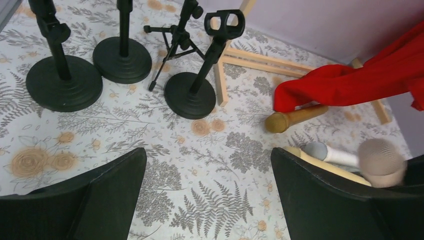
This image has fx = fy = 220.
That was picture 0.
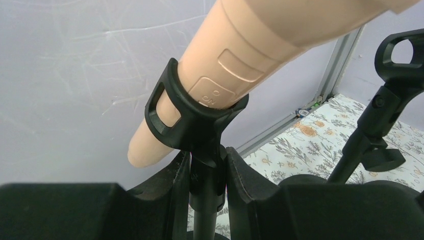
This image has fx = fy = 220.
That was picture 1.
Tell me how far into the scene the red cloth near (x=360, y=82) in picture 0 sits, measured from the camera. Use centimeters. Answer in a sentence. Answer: The camera sees the red cloth near (x=360, y=82) in picture 0 at a depth of 51.0 centimeters.
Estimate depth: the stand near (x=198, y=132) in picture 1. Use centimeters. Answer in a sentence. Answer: Measured from the camera, the stand near (x=198, y=132) in picture 1 is 10.8 centimeters away.
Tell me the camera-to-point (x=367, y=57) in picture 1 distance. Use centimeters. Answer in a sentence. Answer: Point (x=367, y=57) in picture 1 sits 47.6 centimeters from the camera.
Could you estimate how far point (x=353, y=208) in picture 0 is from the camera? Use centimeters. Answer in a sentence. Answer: The camera sees point (x=353, y=208) in picture 0 at a depth of 6.5 centimeters.
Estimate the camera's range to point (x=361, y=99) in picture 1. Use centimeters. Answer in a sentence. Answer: Looking through the camera, point (x=361, y=99) in picture 1 is about 51.7 centimeters away.
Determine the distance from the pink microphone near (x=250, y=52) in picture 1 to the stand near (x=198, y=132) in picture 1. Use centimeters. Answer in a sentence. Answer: The pink microphone near (x=250, y=52) in picture 1 and the stand near (x=198, y=132) in picture 1 are 4.9 centimeters apart.
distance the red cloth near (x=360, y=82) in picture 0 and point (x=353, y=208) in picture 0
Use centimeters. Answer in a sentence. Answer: Point (x=353, y=208) in picture 0 lies at a distance from the red cloth near (x=360, y=82) in picture 0 of about 55.6 centimeters.
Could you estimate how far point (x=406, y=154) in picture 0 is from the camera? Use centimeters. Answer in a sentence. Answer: Seen from the camera, point (x=406, y=154) in picture 0 lies at a depth of 68.5 centimeters.
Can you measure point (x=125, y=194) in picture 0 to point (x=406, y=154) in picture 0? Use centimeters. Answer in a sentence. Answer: Taking depth into account, point (x=125, y=194) in picture 0 and point (x=406, y=154) in picture 0 are 88.3 centimeters apart.
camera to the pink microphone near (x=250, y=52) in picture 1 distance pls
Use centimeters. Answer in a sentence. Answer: The z-distance from the camera to the pink microphone near (x=250, y=52) in picture 1 is 7.4 centimeters.
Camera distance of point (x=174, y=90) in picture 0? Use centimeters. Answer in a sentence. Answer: Point (x=174, y=90) in picture 0 has a depth from the camera of 43.6 centimeters.
